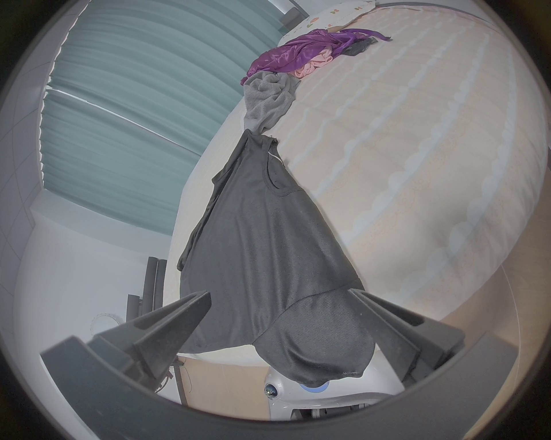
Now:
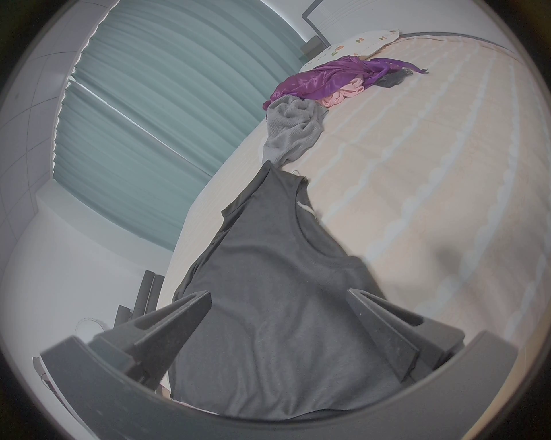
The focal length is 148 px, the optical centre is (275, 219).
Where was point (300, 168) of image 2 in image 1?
[274, 133]
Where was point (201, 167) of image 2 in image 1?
[190, 148]
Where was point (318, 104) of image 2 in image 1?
[291, 76]
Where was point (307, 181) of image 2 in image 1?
[277, 142]
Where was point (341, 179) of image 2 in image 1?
[304, 137]
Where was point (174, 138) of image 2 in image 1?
[160, 123]
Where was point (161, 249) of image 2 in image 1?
[161, 235]
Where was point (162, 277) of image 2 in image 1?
[165, 260]
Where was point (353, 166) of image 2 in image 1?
[312, 125]
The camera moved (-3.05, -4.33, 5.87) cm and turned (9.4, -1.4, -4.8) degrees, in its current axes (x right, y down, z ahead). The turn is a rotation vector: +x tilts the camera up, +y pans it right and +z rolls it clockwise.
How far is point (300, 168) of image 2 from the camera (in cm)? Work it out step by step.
Same point in image 1: (274, 133)
Lens distortion: too large to triangulate
Depth by eye ≈ 30.0 cm
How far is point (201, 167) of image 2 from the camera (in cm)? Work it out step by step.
Same point in image 1: (190, 148)
Lens distortion: too large to triangulate
Depth by eye ≈ 151.0 cm
